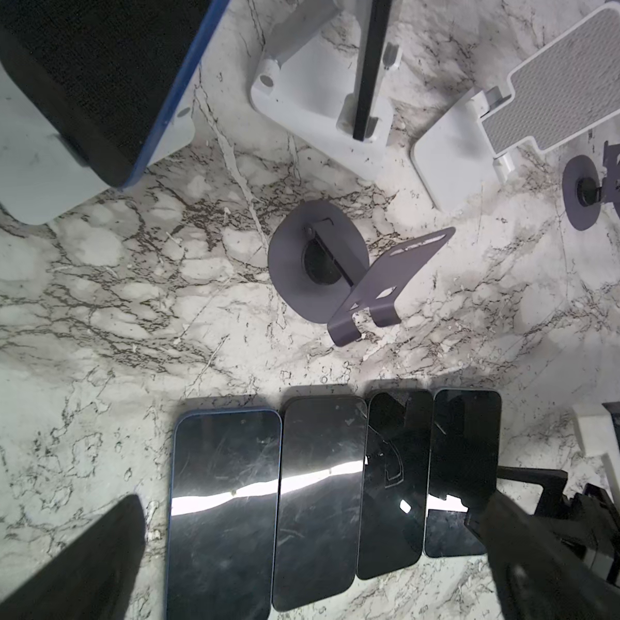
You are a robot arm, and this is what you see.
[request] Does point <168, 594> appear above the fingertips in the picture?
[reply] no
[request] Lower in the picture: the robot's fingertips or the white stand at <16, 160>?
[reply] the robot's fingertips
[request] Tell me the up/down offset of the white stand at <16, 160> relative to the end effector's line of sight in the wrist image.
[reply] up 7.6cm
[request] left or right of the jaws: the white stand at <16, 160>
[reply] left
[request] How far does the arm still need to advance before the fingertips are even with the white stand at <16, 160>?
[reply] 13.3cm
